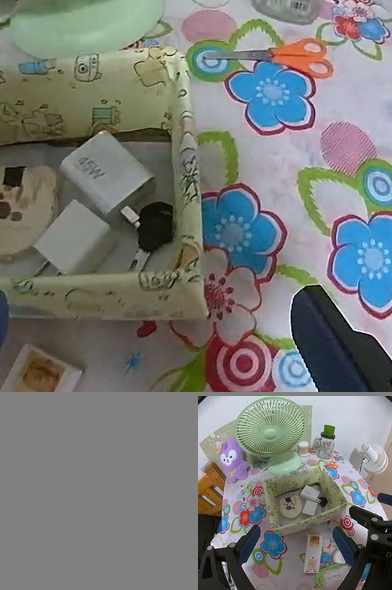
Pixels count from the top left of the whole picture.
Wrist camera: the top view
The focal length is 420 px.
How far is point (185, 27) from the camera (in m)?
0.42
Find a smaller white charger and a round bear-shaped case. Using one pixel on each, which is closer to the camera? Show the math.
Smaller white charger: pixel (74, 241), depth ≈ 27.8 cm
Round bear-shaped case: pixel (13, 210), depth ≈ 31.0 cm
Depths: 27.8 < 31.0
Closer to the camera: smaller white charger
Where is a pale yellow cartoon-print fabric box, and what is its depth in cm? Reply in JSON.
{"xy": [44, 299], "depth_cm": 21.2}
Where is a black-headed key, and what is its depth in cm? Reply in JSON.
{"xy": [156, 224], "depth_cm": 30.3}
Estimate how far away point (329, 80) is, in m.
0.37
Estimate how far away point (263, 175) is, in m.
0.33
